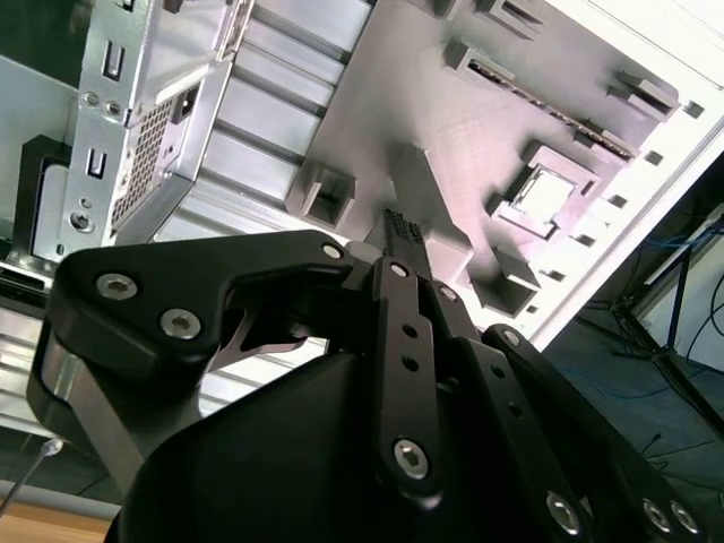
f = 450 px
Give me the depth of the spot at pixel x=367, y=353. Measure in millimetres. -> The camera is 93 millimetres from the spot at pixel x=367, y=353.
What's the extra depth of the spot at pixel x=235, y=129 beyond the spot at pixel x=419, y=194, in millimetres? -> Around 59 millimetres, I think.
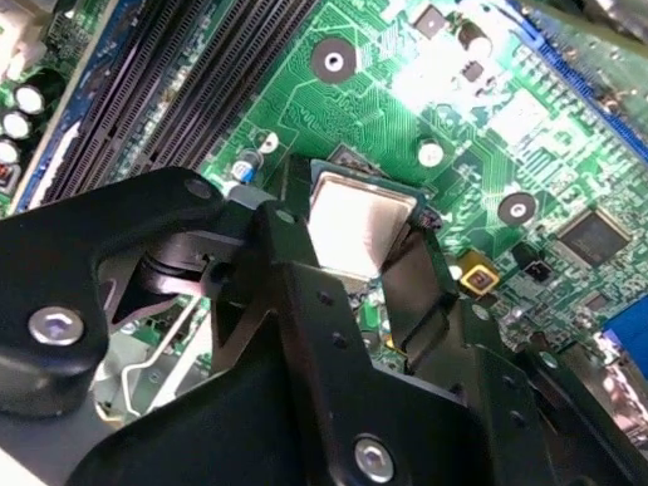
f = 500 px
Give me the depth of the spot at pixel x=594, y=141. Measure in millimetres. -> The camera is 145 millimetres from the spot at pixel x=594, y=141.
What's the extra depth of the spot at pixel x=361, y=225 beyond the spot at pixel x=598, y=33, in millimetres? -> Around 75 millimetres, I think.
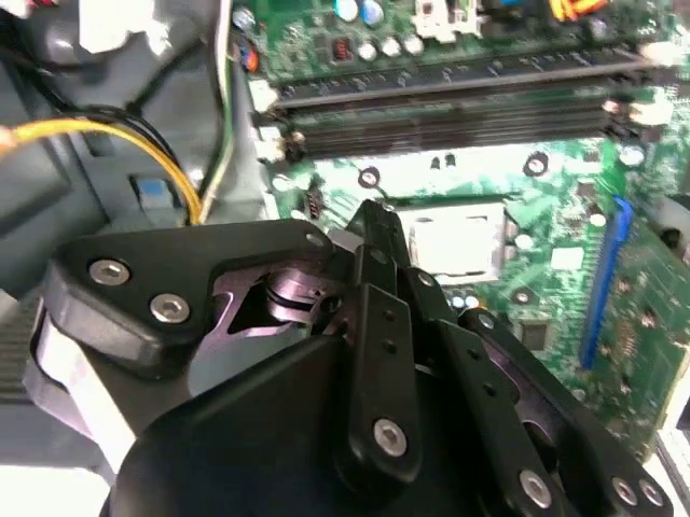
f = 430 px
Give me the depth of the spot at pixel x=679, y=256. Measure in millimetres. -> The camera is 153 millimetres from the spot at pixel x=679, y=256.
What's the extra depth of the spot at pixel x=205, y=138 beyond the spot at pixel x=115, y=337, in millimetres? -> Around 147 millimetres, I think.
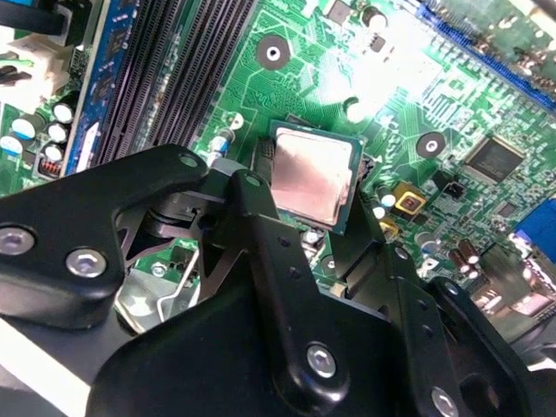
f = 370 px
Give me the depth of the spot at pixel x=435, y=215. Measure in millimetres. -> The camera is 172 millimetres from the spot at pixel x=435, y=215.
